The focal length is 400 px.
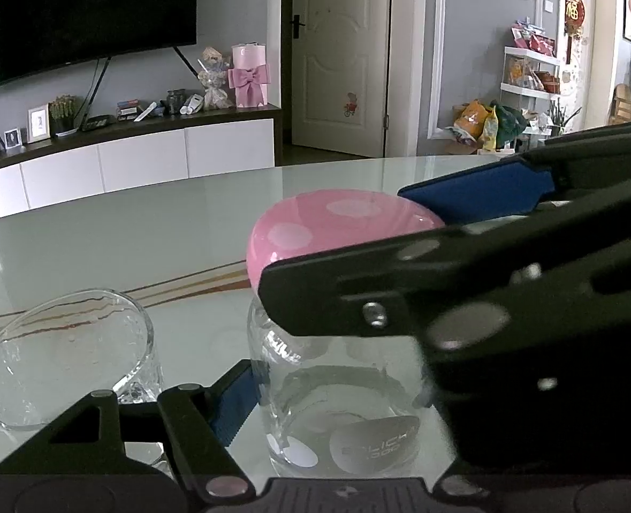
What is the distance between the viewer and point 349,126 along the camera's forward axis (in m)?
2.553

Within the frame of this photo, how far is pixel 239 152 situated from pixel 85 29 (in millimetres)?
1024

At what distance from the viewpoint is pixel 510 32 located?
218.8 cm

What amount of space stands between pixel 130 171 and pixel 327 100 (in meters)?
1.434

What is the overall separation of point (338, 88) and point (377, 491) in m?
2.696

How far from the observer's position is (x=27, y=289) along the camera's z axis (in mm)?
400

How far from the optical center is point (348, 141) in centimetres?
259.5

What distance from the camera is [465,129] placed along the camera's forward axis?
205.2 cm

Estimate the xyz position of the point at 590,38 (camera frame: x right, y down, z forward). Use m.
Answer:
(2.545, -2.143, 2.777)

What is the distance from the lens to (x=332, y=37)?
2.388 meters

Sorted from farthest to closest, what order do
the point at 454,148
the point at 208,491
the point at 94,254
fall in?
the point at 454,148 → the point at 94,254 → the point at 208,491

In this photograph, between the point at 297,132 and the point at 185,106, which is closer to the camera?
the point at 185,106

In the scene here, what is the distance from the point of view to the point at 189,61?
1.802 m

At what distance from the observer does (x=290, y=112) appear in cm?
275.3

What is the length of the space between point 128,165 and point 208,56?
65.4 cm

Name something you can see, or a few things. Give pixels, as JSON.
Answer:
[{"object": "clear glass bottle", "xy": [337, 387]}, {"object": "empty glass cup", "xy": [69, 355]}, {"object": "glass table", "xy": [128, 237]}]

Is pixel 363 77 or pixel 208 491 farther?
pixel 363 77

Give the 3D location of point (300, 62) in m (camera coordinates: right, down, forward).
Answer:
(-0.121, -1.333, 2.576)
